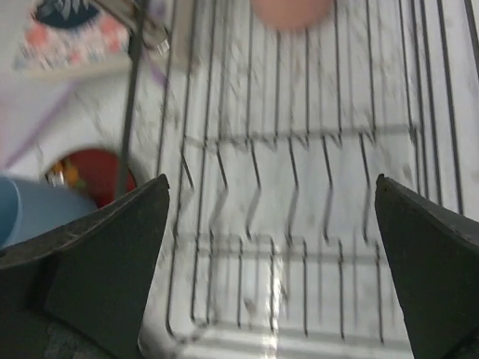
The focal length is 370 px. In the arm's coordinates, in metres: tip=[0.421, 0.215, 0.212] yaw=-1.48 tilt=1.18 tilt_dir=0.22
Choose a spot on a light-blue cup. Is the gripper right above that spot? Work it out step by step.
Light-blue cup: at (19, 209)
Where the gripper would land: (340, 218)
Error right in the picture ≈ -0.252 m
Error up in the picture ≈ 0.008 m
Picture right, in the arm's axes = (cos(yaw), sin(yaw)) = (cos(-1.48), sin(-1.48)) = (0.091, -0.996)
Picture up, in the arm's axes = (-sin(yaw), cos(yaw)) = (0.996, 0.091)
Move = error right · picture right + error up · picture up = -0.252 · (0.091, -0.996) + 0.008 · (0.996, 0.091) = (-0.015, 0.252) m
Target = tip + move = (0.421, 0.215) + (-0.015, 0.252) = (0.406, 0.467) m
Length of the move = √((-0.015)² + 0.252²) = 0.252 m
Lined up (within 0.02 m)? 0.252 ≥ 0.02, so no
